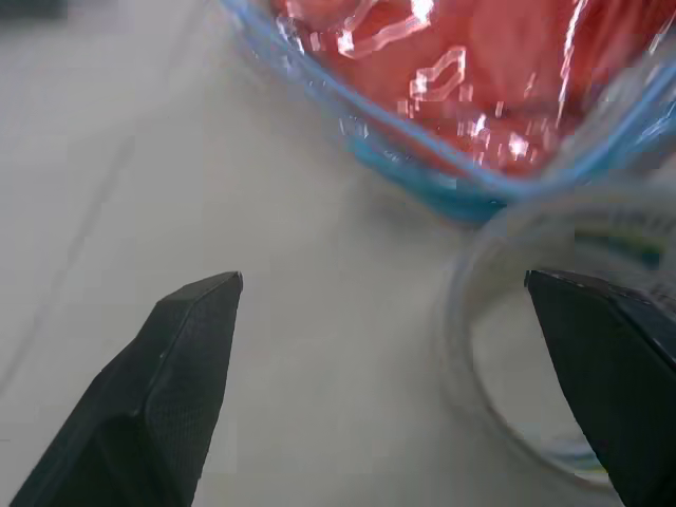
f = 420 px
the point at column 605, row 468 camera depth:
2.8 in
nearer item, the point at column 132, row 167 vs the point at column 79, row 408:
The point at column 79, row 408
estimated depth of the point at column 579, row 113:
6.1 in
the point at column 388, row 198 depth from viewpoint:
7.1 in
